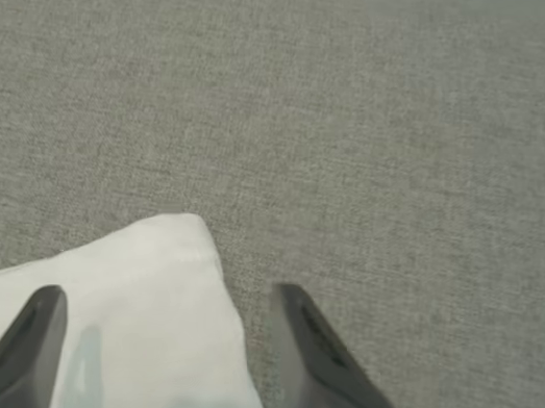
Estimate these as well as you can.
[request] How far away from the viewer does the surface at (2,113) sit? Measure in mm. Just the number.
[reply] 162
[request] The surface at (203,193) and the surface at (195,339): distance? Measure in mm. Just the number.
[reply] 46
[request] the depth at the surface at (36,152)? Measure in mm. Just the number.
[reply] 157
[request] Which sits in front relative to the camera, the surface at (80,101) or the surface at (195,339)?
[reply] surface at (195,339)
[request] The surface at (203,193) is how far from the camera? Measure in mm. Just the number.
[reply] 161
[request] What's the distance from my viewpoint to the surface at (123,250)? Measure in mm. Just the number.
[reply] 146
[request] What depth would a depth sensor at the camera report for the surface at (83,166)? Measure in mm. Just the number.
[reply] 158
